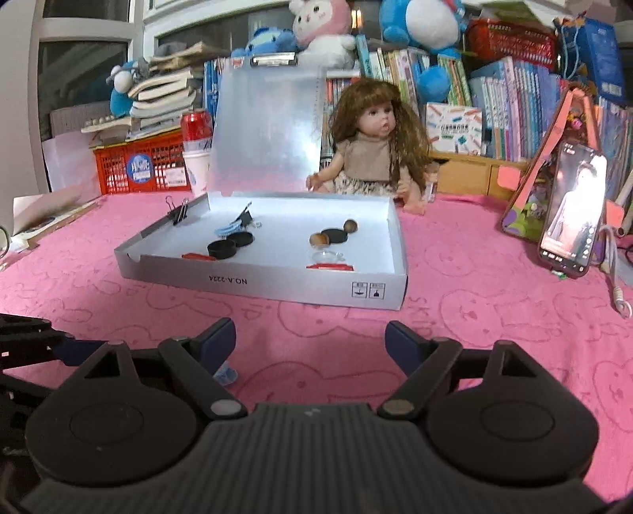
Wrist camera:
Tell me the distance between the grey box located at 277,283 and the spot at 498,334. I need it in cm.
19.1 centimeters
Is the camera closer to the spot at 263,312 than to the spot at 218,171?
yes
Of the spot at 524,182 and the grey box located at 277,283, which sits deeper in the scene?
the spot at 524,182
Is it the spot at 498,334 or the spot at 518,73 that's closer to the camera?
the spot at 498,334
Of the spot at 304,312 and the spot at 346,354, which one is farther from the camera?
the spot at 304,312
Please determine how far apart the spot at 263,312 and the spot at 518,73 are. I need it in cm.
66.2 centimeters
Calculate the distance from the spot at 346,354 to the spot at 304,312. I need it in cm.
5.7 centimeters
